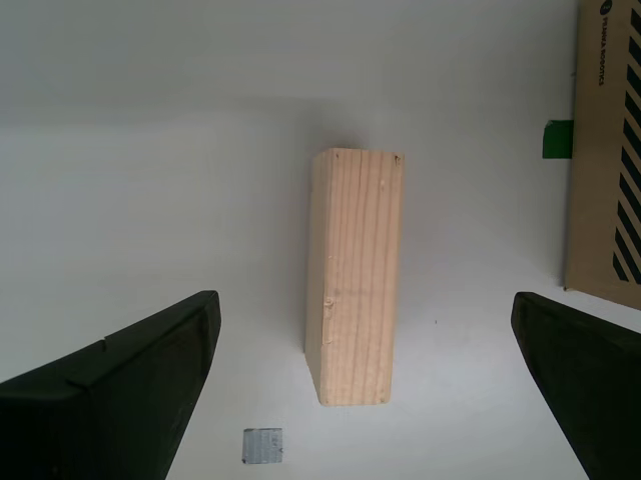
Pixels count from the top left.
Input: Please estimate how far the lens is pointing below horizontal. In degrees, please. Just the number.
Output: 80
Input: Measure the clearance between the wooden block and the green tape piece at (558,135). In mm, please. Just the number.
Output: 128
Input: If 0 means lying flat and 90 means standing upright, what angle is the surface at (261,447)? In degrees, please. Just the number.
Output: 1
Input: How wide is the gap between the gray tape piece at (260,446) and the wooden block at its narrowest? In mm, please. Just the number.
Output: 57
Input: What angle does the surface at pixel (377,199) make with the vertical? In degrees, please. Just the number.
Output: 89
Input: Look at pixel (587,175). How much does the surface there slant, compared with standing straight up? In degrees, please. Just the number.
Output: 0
